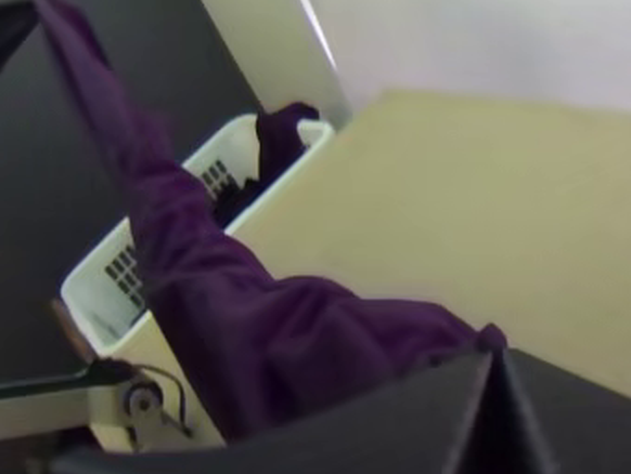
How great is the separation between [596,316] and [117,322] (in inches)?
38.82

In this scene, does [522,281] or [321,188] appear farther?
[321,188]

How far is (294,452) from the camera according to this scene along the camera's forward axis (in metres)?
0.06

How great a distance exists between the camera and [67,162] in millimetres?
1749

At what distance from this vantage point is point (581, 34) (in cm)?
86.8

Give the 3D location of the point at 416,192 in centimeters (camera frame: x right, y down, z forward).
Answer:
(13.7, -6.0, 85.8)

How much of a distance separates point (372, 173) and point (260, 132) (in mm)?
406

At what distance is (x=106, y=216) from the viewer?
185.1 cm

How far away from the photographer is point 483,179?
0.80 meters

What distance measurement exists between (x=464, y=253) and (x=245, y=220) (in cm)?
43.5

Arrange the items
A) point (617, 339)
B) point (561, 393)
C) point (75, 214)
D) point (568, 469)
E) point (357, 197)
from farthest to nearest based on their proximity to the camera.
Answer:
point (75, 214) → point (357, 197) → point (617, 339) → point (561, 393) → point (568, 469)

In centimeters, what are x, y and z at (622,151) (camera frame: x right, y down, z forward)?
(36.9, -10.4, 70.5)

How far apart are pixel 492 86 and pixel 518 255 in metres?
0.54

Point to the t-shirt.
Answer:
[260, 322]

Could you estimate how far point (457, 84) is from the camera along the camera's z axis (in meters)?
1.20

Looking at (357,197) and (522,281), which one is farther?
(357,197)

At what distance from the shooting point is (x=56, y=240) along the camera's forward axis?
178.6 cm

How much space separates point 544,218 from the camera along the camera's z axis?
69.6cm
